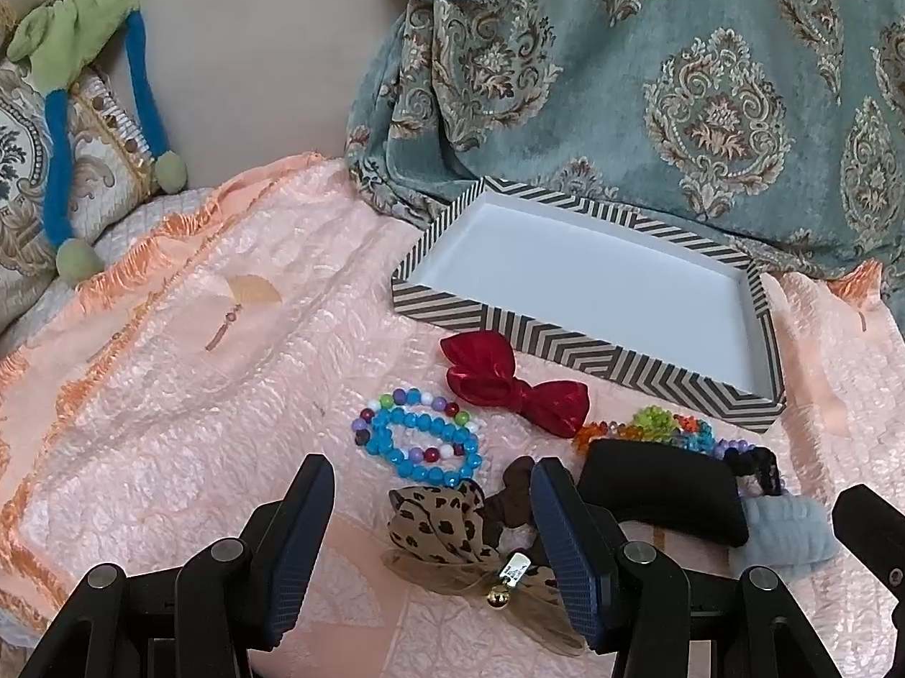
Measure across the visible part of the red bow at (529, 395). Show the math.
Physical span ≈ 11.0 cm
Edges: (441, 342), (580, 426)
Span in pixels = sqrt((580 - 441)^2 + (426 - 342)^2) = 162 px
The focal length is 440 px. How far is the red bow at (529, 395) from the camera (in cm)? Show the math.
Depth = focal length * physical span / span in pixels = 440 * 11.0 / 162 = 29.9 cm
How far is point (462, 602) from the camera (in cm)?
20.2
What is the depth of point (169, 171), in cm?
62.6
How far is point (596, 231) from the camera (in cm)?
46.2
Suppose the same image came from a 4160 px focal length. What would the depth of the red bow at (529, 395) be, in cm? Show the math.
Depth = focal length * physical span / span in pixels = 4160 * 11.0 / 162 = 282.5 cm
